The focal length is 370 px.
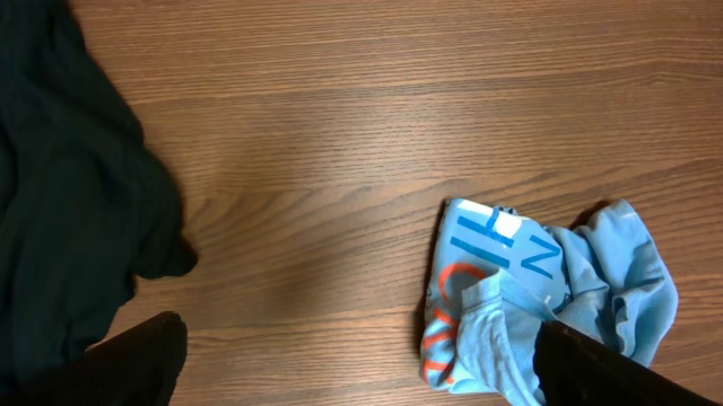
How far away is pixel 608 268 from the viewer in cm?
32.1

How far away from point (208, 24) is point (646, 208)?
1.514ft

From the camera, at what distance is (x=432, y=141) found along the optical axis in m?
0.349

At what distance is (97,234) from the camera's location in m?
0.298

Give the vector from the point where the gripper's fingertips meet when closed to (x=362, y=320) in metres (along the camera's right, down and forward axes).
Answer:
(0.000, 0.079, 0.258)

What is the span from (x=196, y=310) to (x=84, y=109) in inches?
7.73

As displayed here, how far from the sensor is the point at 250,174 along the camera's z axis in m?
0.336

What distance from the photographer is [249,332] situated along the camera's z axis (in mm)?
344

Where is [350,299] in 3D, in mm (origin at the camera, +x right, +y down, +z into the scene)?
(-12, 91, 351)

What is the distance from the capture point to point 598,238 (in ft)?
1.081

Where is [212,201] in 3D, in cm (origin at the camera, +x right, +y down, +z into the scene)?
(-13.7, -0.3, 33.5)

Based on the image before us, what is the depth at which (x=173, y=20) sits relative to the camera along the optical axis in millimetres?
322

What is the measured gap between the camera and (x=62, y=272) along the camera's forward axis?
0.296 metres

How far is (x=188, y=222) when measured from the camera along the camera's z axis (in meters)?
0.334

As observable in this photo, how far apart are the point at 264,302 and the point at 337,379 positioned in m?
0.103

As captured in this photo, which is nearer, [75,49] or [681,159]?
[75,49]

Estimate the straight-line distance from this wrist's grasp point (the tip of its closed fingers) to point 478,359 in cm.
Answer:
21.8

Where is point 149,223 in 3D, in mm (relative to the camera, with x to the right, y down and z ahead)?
(-182, 17, 310)

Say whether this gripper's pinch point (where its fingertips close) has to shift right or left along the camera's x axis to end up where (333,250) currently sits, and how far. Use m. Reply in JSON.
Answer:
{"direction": "left", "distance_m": 0.027}

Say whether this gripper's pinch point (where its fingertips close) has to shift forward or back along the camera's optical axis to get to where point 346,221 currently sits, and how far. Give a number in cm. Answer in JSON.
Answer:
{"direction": "forward", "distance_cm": 25.1}

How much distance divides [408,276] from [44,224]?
309 millimetres

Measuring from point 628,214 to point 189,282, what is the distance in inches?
16.11

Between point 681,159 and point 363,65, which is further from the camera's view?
point 681,159

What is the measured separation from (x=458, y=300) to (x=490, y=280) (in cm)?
4.2

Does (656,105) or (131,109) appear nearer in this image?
(131,109)
